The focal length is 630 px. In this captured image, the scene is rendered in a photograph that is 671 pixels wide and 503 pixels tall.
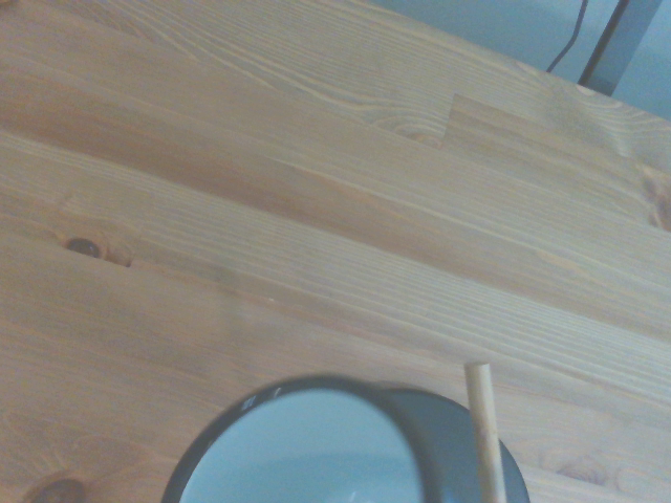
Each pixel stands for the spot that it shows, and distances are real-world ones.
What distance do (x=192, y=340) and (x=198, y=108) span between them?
145mm

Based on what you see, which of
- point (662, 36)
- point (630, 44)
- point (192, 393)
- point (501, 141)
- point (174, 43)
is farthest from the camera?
point (662, 36)

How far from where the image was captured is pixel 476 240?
426 mm

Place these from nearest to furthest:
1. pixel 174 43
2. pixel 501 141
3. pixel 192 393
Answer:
pixel 192 393
pixel 174 43
pixel 501 141

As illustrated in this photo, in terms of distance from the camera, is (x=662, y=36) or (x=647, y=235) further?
(x=662, y=36)

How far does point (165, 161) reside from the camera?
0.388 metres

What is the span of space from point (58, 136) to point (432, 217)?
237 millimetres

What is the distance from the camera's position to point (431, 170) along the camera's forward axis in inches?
16.88

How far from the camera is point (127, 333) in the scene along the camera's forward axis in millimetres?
364

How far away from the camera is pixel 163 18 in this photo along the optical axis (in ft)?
1.330

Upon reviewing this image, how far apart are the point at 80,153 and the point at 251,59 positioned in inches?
4.84

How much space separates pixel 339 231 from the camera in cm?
40.5

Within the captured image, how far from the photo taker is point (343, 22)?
435 millimetres

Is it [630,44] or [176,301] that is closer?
[176,301]

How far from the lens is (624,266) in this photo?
1.471 feet

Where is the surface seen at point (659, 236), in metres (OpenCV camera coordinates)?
(0.235, -0.016, 0.460)

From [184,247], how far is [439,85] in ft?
0.685

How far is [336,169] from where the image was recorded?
16.26 inches

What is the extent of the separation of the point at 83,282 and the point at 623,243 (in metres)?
0.359

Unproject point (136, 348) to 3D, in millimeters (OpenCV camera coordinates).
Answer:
(-112, 51, 364)

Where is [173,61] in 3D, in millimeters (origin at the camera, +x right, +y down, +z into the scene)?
(-100, -125, 402)

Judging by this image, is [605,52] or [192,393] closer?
[192,393]

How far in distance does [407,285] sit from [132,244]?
0.171 metres
